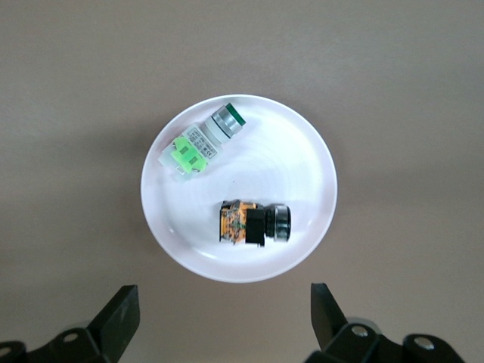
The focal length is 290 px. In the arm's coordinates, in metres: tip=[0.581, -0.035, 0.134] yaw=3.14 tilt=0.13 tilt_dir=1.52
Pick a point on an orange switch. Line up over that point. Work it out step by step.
Orange switch: at (255, 221)
Going straight down, the gripper lands at: (231, 215)
Offset right in the picture ~ 0.022 m
Offset up in the picture ~ -0.006 m
Picture right, in the arm's axes = (cos(yaw), sin(yaw)) = (cos(3.14), sin(3.14)) = (-1.000, 0.002)
Picture up, in the arm's axes = (-sin(yaw), cos(yaw)) = (-0.002, -1.000)
Move = offset right * picture right + offset up * picture up = 0.022 * (-1.000, 0.002) + (-0.006) * (-0.002, -1.000) = (-0.022, 0.006) m
Target = tip + move = (0.581, -0.035) + (-0.022, 0.006) = (0.559, -0.029) m
Distance to move = sqrt((-0.022)**2 + 0.006**2) = 0.023 m
Lined up to begin with (within 0.02 m)? 0.023 >= 0.02, so no
